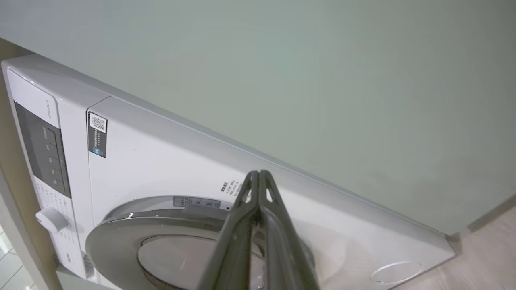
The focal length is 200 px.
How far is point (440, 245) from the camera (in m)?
0.393
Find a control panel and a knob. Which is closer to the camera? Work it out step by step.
Control panel: at (44, 148), depth ≈ 29.9 cm
Knob: at (50, 219), depth ≈ 38.2 cm
Depths: 29.9 < 38.2
Answer: control panel
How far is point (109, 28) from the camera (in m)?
0.207
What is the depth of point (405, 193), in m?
0.322
